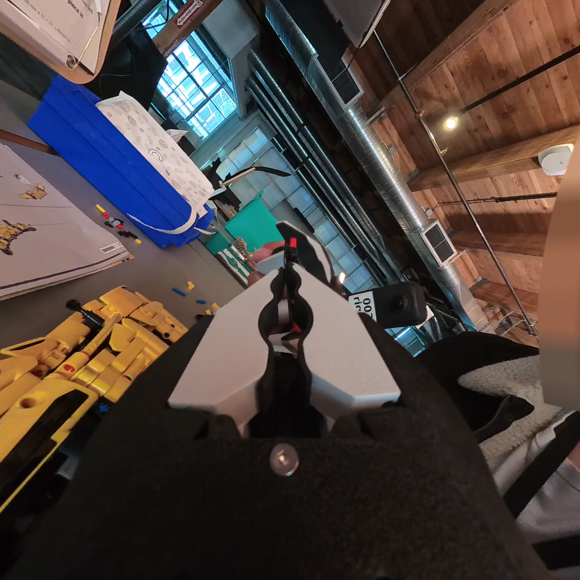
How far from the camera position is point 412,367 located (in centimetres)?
7.4

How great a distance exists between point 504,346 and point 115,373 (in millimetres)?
483

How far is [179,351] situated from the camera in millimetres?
79

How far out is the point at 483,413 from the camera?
0.303 metres

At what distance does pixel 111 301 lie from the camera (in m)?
0.198

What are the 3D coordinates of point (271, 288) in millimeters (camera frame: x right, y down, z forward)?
(-8, -1, 112)

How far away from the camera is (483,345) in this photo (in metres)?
0.378

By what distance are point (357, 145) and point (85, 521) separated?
409.2 cm

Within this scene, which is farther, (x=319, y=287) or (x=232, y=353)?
(x=319, y=287)

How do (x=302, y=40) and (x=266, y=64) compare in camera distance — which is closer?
(x=302, y=40)

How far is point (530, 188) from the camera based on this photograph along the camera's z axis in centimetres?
281.1

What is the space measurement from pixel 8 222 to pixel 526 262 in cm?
482.6

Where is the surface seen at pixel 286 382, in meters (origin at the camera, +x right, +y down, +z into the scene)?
(-0.005, 0.116, 0.305)

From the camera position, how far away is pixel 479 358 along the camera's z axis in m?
0.364

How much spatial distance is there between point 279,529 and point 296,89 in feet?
21.145

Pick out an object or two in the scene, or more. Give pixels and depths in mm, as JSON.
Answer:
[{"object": "grey table", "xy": [175, 270], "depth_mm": 457}, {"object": "blue bin", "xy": [103, 163], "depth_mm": 409}]

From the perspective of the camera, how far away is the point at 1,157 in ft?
0.930

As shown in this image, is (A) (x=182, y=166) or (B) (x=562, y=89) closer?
(A) (x=182, y=166)
